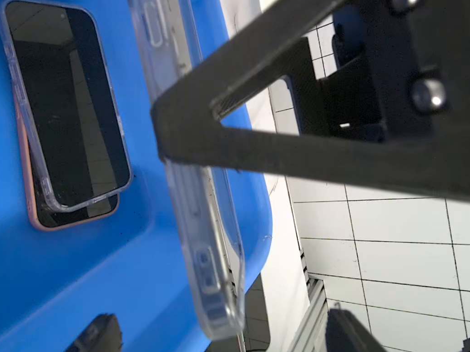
**The phone near 61,82 - right of the hand or not?**
Nope.

**in the cam frame, jaws up or down toward the phone near 61,82**
up

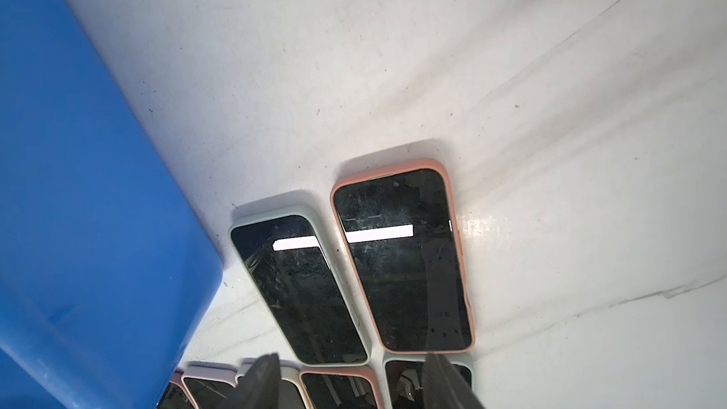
**The pink-cased phone near 425,163 - right of the hand or not?**
Yep.

**in the cam frame, jaws up or down toward the pink-cased phone near 425,163**
up

